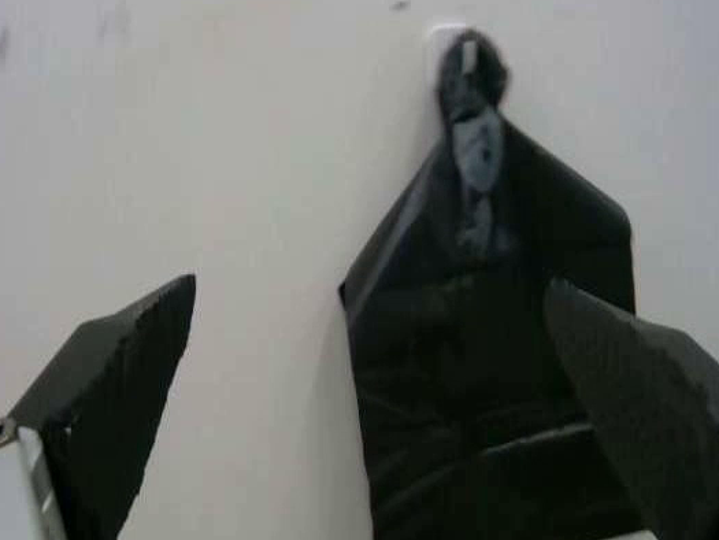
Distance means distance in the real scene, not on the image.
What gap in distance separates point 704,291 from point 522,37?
1.107 feet

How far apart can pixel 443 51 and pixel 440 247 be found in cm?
16.5

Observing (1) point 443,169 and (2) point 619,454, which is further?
(1) point 443,169

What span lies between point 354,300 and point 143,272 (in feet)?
0.658

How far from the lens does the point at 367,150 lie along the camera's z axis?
46.7 cm

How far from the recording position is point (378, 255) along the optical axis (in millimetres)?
435

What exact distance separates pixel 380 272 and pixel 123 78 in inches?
10.82

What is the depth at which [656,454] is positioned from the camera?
0.288 feet

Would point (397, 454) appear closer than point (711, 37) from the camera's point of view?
Yes

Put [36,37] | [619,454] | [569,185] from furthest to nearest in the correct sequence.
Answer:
1. [569,185]
2. [36,37]
3. [619,454]

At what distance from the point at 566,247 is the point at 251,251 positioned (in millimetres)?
329

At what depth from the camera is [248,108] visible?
434 millimetres

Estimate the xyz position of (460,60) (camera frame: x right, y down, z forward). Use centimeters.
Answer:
(10.1, -15.7, 45.8)

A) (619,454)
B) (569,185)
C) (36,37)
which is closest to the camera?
(619,454)

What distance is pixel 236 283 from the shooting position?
42.9 centimetres

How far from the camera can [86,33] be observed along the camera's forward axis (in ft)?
1.290

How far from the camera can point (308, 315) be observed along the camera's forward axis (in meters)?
0.449

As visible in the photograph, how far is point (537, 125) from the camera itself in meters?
0.521

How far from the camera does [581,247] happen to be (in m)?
0.489

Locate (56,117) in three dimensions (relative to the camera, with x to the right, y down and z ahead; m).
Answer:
(-0.273, -0.103, 0.386)

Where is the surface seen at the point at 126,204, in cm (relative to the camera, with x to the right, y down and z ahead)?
(-21.7, -4.5, 40.1)

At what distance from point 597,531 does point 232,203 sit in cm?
47.9

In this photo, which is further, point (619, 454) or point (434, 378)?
point (434, 378)
